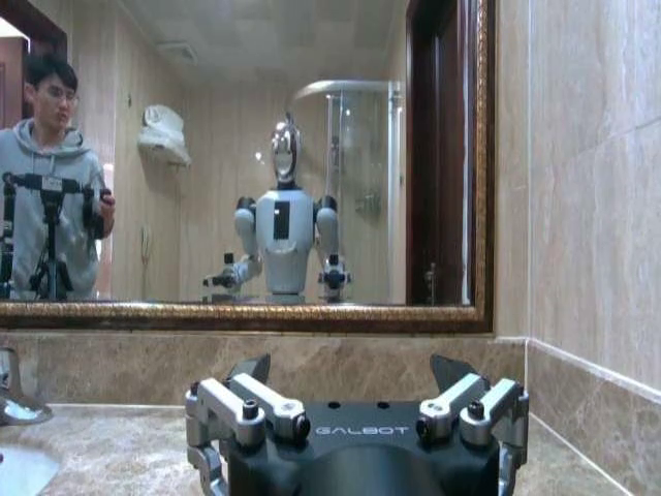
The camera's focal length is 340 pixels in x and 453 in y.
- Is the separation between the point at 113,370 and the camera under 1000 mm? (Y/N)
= Y
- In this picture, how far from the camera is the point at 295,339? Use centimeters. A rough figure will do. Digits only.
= 77
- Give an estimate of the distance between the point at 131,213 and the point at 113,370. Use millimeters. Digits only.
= 1919
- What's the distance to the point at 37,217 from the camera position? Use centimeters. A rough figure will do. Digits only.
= 150
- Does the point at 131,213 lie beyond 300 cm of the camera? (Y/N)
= N
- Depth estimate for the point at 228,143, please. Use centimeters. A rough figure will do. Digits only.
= 313
